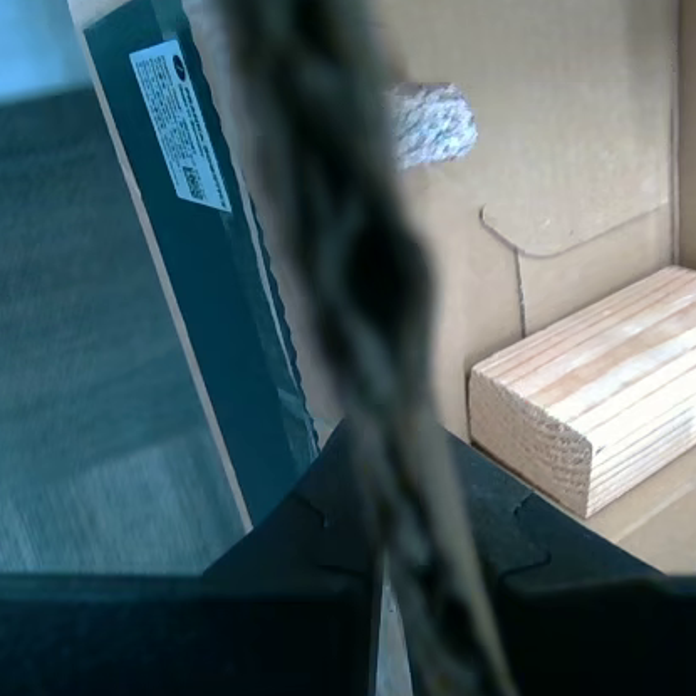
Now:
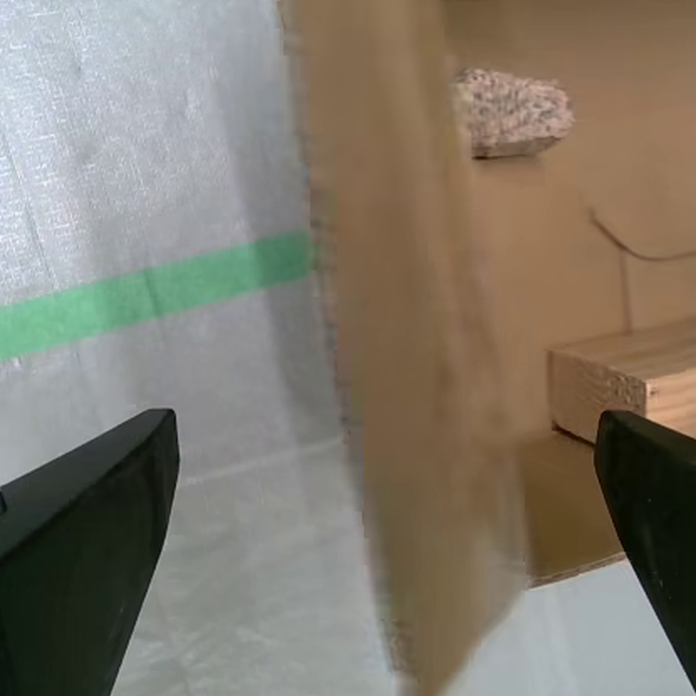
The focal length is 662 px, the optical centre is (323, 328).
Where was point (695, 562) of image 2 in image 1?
on the gripper
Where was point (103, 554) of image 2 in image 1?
on the gripper
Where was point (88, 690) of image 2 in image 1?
on the gripper
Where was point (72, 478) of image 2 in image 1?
on the gripper
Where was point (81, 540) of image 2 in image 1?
on the gripper
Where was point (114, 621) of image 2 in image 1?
on the gripper
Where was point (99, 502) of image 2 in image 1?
on the gripper
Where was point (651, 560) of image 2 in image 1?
on the gripper
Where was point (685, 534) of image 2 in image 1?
on the gripper
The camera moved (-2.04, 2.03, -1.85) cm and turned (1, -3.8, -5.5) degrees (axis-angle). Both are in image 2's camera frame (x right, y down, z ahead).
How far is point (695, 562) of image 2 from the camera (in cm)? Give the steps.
In image 1: it moves with the camera, so can't triangulate
Depth ≈ 8.1 cm
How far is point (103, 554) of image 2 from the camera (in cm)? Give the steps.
In image 1: it moves with the camera, so can't triangulate
Depth ≈ 7.8 cm
